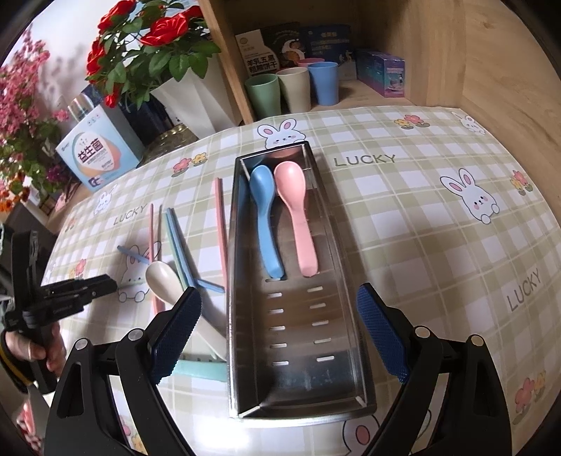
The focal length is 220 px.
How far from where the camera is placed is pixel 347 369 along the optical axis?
0.140 m

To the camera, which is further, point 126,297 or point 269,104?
point 269,104

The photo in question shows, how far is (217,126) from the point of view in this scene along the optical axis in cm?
41.6

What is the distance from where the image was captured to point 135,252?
27.0 cm

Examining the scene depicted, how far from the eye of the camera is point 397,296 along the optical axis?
0.162 metres

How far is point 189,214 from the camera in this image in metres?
0.287

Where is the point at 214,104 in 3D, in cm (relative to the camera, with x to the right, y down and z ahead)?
(-12.6, -26.0, 37.0)

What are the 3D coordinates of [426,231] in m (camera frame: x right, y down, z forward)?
(0.157, -0.001, 0.188)

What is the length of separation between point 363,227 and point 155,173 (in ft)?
1.348

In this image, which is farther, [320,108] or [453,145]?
[320,108]

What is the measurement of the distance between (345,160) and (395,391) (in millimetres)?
275

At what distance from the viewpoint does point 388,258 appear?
7.25 inches

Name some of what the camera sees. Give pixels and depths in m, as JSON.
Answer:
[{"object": "green-and-white checked bench cloth", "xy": [403, 218], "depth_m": 0.204}, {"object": "steel tray", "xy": [347, 351], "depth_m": 0.149}]

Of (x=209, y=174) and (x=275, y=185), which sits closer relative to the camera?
(x=275, y=185)

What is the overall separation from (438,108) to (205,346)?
0.613 metres

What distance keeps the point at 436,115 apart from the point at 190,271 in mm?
533

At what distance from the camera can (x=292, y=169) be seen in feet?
0.839

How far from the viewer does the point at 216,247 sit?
240mm
